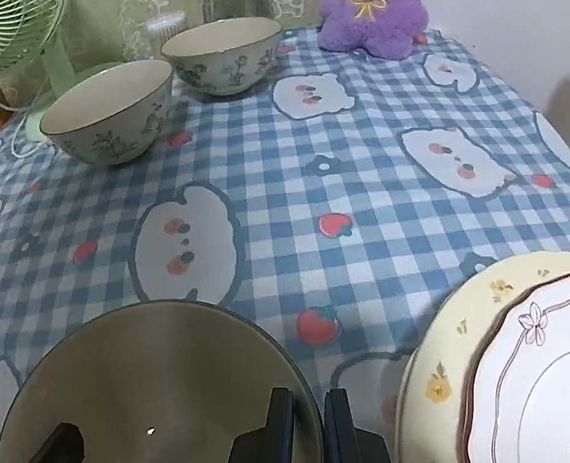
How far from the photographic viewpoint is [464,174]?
290 mm

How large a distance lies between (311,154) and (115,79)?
8.42 inches

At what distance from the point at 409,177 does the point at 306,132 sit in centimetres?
10.2

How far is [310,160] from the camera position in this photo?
31.3 centimetres

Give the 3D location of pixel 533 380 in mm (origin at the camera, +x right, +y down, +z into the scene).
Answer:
(117, 65, 145)

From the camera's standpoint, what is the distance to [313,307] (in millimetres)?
219

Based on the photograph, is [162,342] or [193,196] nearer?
[162,342]

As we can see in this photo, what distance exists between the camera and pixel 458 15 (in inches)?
20.45

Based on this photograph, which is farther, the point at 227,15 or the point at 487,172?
the point at 227,15

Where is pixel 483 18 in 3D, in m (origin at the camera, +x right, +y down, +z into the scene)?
(0.316, -0.373, 0.520)

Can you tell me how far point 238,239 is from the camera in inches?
10.28

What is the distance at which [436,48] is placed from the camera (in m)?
0.473

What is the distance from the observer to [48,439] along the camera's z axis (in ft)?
0.378

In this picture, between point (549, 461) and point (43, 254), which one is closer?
point (549, 461)

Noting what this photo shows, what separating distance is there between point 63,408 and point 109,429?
23 mm

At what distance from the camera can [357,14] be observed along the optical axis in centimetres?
42.2

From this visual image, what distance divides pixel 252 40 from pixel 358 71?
12.2cm

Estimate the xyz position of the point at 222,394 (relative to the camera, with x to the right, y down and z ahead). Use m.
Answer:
(-0.026, 0.064, 0.143)

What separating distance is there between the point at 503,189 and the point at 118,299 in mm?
296

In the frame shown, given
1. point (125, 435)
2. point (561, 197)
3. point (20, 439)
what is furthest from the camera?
point (561, 197)

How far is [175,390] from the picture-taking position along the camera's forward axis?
15.1cm

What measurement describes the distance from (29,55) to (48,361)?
36.6 centimetres

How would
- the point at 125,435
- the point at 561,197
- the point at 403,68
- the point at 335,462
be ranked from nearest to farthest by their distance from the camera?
1. the point at 335,462
2. the point at 125,435
3. the point at 561,197
4. the point at 403,68
